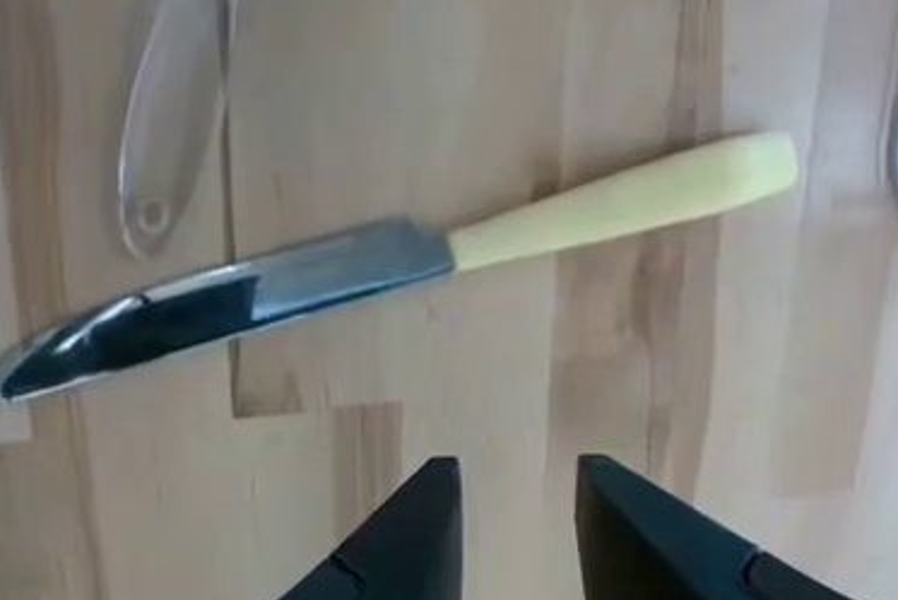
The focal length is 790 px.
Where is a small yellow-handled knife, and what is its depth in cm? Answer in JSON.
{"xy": [229, 300], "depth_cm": 18.2}
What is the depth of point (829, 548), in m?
0.29
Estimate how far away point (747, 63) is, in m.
0.23
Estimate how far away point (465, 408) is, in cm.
21.5
